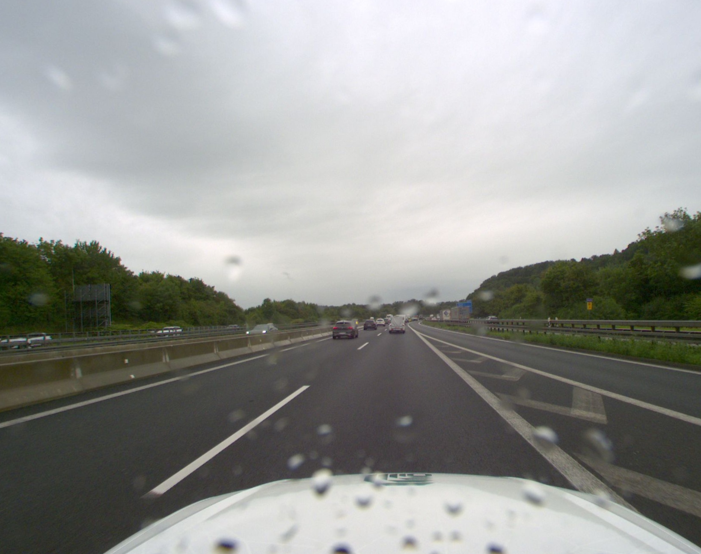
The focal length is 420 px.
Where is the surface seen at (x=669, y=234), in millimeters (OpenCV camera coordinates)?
(47176, -6207, 57454)

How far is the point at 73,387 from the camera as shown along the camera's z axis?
31.3 ft

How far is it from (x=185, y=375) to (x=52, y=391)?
3594mm

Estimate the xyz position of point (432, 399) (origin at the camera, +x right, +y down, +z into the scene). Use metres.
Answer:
(1.56, 2.27, 7.47)

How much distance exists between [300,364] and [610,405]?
10.2 metres

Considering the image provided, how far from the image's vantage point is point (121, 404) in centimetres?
821

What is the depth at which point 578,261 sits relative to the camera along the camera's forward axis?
2448 inches

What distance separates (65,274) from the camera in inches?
2578

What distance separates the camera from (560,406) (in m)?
6.46

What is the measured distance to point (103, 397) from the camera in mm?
8973

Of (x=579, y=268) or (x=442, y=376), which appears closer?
(x=442, y=376)

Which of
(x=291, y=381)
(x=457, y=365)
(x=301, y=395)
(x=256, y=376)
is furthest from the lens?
(x=457, y=365)

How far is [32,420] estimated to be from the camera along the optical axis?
708 cm

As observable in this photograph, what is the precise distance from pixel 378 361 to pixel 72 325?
193 feet

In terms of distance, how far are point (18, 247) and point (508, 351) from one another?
59563 mm

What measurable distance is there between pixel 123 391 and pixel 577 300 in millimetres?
59011

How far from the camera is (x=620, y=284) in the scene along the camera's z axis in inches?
2419

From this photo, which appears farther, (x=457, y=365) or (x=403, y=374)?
(x=457, y=365)

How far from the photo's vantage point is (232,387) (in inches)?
392

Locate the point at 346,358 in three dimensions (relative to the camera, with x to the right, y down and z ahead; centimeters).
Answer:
(-8, 319, 1612)

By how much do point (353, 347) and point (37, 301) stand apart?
48776 mm

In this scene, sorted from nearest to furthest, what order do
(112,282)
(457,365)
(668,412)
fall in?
(668,412) < (457,365) < (112,282)

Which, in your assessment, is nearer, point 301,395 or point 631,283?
point 301,395
